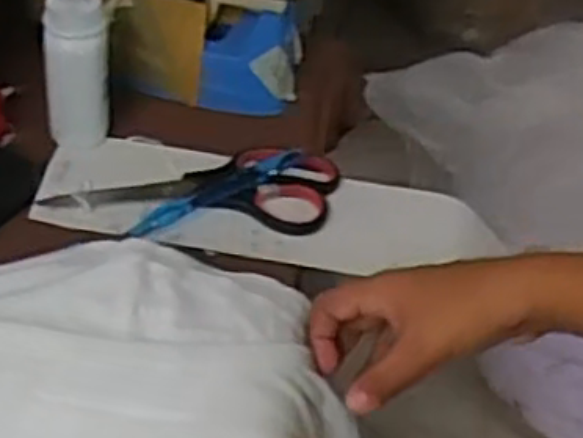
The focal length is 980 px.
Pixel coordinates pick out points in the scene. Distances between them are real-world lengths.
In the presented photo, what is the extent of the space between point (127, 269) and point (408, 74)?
76.2 centimetres

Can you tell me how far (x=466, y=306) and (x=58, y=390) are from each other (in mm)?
210

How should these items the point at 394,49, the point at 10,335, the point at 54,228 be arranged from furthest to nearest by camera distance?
the point at 394,49 > the point at 54,228 > the point at 10,335

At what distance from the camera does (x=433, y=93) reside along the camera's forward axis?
119.9 centimetres

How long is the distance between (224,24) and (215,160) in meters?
0.10

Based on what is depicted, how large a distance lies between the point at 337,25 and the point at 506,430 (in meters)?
0.97

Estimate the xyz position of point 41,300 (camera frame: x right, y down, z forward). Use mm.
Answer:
(-129, 42, 502)

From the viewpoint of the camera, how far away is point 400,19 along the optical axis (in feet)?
7.11

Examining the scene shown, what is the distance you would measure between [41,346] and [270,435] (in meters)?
0.12

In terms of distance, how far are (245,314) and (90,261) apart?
0.289 ft

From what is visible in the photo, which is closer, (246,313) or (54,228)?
(246,313)

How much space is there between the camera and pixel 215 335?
51.1cm

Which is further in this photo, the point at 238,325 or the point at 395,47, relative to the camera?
the point at 395,47

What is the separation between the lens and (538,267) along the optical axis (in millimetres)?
497

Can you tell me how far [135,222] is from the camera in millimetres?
595

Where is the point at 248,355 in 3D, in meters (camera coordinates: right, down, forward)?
(-0.023, 0.071, 0.512)

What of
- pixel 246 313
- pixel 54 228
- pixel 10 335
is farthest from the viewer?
pixel 54 228

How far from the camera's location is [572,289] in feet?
1.58

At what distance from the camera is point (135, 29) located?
641mm

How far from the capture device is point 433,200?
25.31 inches

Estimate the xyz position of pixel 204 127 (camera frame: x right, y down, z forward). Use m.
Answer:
(-0.058, -0.061, 0.656)

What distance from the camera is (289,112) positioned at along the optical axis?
0.68 m

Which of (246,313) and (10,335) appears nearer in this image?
(10,335)
